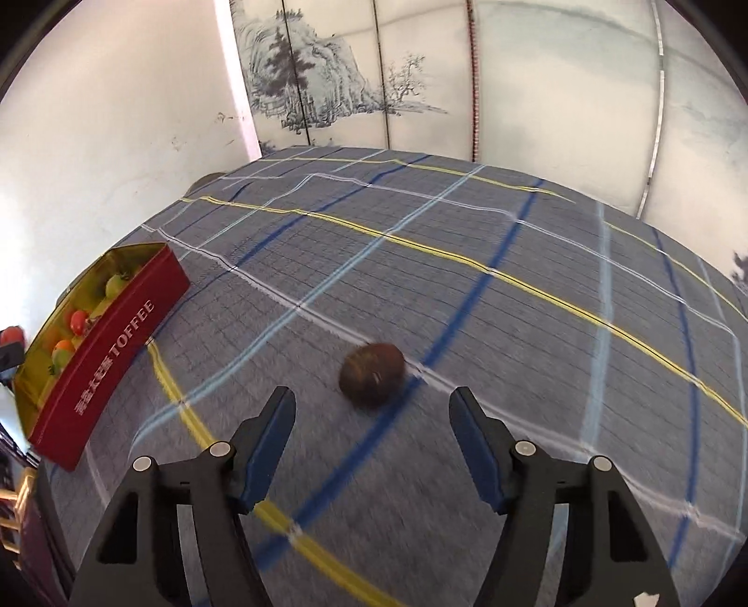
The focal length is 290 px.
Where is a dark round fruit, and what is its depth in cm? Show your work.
Location: (372, 374)
Edges: (372, 343), (372, 407)
Span in pixels = 407 - 343 = 64 px
Physical span ~ 3.2 cm
Depth = focal length * physical span / span in pixels = 290 * 3.2 / 64 = 14.5 cm
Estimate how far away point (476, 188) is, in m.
0.336
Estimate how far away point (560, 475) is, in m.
0.061
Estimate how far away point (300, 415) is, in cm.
14.7
